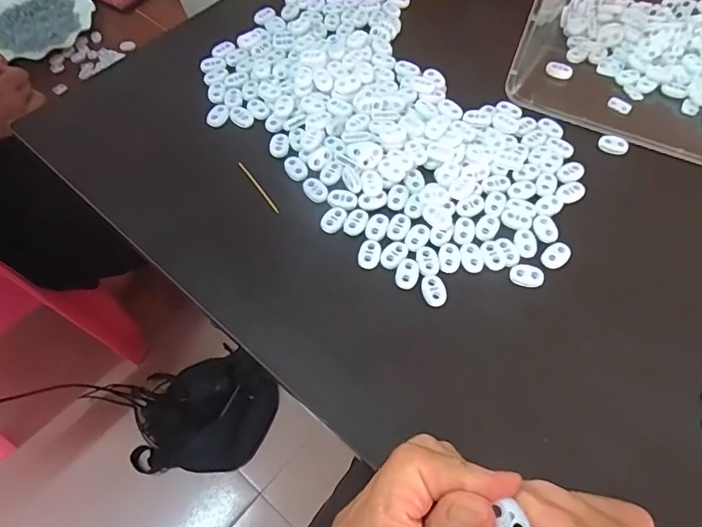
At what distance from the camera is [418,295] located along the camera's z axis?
33.9 centimetres

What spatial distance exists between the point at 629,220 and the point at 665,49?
0.194m

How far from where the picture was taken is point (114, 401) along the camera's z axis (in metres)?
1.041

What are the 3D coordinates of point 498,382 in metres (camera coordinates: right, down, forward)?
(0.095, 0.077, 0.320)

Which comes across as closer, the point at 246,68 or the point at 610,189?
the point at 610,189

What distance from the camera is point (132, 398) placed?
1011mm

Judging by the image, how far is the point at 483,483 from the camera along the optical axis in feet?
0.642

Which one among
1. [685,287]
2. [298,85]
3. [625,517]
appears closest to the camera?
[625,517]

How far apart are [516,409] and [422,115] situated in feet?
0.772

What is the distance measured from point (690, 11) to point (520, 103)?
0.188 metres

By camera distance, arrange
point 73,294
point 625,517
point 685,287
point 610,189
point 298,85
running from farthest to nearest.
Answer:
point 73,294, point 298,85, point 610,189, point 685,287, point 625,517

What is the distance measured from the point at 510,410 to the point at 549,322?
65 mm

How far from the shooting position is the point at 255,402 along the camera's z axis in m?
1.020

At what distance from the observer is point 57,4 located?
0.824 m

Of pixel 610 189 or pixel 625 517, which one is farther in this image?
pixel 610 189

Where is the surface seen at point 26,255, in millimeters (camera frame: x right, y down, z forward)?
(-505, -13, 770)

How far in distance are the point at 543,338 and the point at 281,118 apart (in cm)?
26.5

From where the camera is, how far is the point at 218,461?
3.262ft

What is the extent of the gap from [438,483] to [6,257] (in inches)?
30.62

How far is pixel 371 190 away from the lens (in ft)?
1.229

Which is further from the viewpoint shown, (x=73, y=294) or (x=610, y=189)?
(x=73, y=294)

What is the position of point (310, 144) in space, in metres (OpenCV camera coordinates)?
(-0.032, -0.095, 0.397)

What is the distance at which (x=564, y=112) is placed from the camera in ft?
1.378
